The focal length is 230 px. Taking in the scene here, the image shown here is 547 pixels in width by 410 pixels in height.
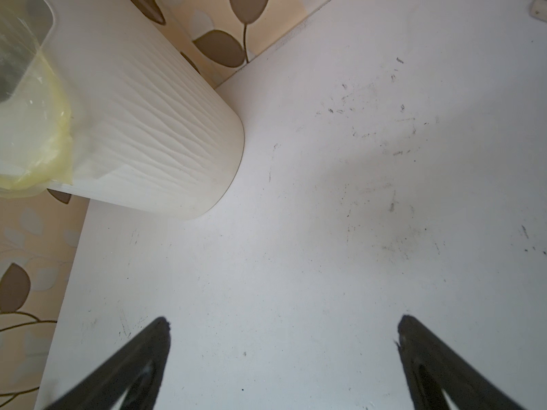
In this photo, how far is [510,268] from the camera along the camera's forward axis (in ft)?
0.573

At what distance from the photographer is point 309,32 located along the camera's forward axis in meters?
0.393

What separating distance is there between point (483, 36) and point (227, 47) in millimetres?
415

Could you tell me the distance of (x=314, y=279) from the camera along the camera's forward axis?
262 millimetres

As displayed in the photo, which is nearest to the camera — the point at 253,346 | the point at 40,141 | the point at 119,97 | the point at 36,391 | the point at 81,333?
the point at 40,141

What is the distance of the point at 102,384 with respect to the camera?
6.6cm

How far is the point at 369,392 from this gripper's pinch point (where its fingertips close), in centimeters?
17.2

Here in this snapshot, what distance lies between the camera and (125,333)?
0.429 metres

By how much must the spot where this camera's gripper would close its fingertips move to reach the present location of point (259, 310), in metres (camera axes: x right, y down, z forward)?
(-0.021, 0.073, 0.193)

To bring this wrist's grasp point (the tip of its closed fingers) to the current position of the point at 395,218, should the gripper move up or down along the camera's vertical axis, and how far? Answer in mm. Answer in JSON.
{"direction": "up", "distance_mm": 36}

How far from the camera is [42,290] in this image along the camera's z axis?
653mm

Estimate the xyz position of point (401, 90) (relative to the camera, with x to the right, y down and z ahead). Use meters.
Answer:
(0.154, -0.129, 0.269)

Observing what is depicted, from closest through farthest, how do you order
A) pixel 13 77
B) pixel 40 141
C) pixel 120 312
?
pixel 13 77
pixel 40 141
pixel 120 312

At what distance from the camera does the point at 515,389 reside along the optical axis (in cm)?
15.7

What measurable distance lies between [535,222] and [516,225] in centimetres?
1.2

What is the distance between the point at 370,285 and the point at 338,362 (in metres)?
0.077

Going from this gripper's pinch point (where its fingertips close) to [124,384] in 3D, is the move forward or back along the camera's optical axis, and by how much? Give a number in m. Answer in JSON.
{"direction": "back", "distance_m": 0.022}

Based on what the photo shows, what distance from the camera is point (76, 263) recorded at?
650 millimetres

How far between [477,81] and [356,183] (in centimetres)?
15.2

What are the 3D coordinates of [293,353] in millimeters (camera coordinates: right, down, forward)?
(22, 150, 251)

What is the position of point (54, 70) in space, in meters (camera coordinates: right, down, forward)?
(-0.183, -0.105, 0.197)

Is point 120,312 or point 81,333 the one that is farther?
point 81,333

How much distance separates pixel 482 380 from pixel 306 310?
0.676ft

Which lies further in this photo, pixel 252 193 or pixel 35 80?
pixel 252 193

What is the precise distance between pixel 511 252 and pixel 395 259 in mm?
85

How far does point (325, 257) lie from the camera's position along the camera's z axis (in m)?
0.261

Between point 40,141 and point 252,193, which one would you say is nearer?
point 40,141
